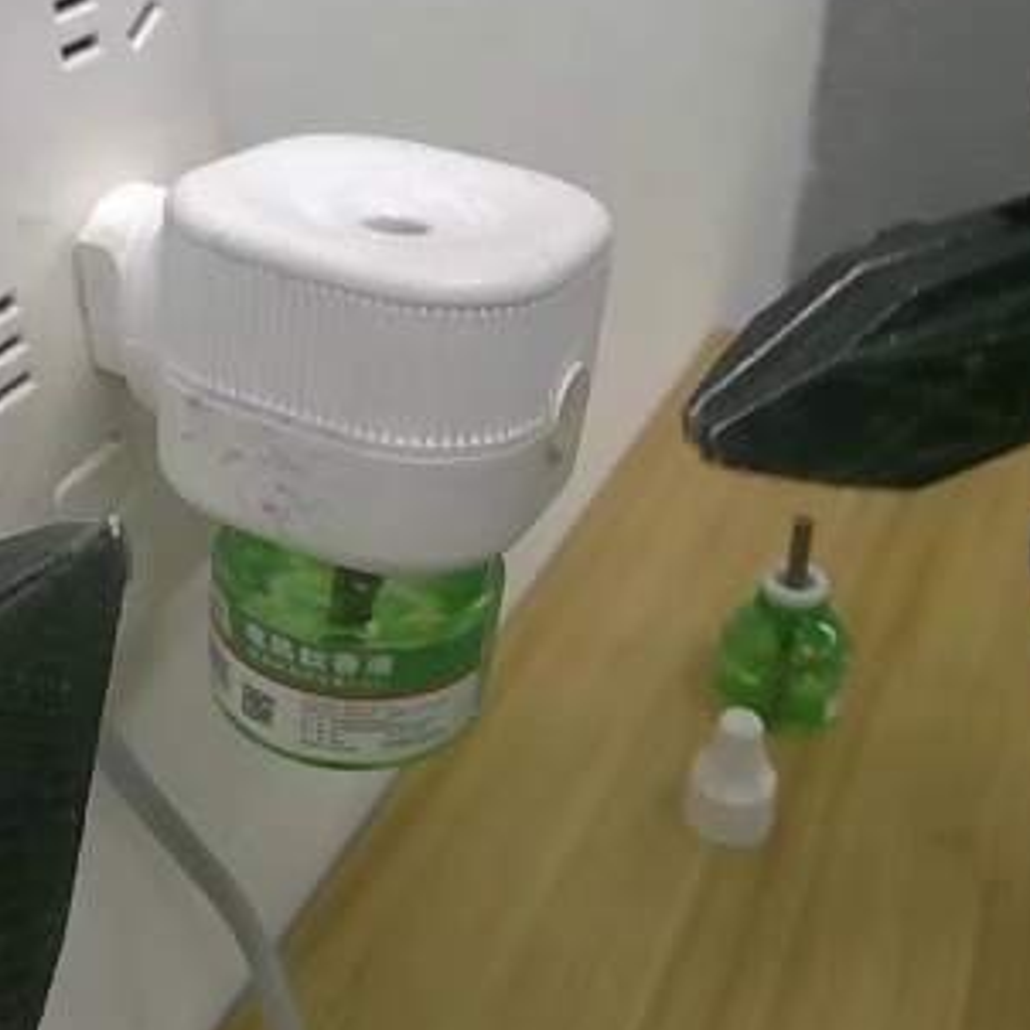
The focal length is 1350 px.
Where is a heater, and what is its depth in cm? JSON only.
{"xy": [380, 325], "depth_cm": 15.6}
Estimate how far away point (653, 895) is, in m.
0.389
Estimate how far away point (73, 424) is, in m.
0.198
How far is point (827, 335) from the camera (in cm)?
16.0
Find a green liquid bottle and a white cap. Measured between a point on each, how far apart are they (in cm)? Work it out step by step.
Green liquid bottle: at (352, 629), depth ≈ 18.6 cm
White cap: at (731, 789), depth ≈ 40.3 cm
Offset across the image ≈ 12.2 cm
Depth offset = 40.3 - 18.6 = 21.7 cm
Distance = sqrt(offset across the image^2 + depth offset^2) = sqrt(12.2^2 + 21.7^2) = 24.9 cm
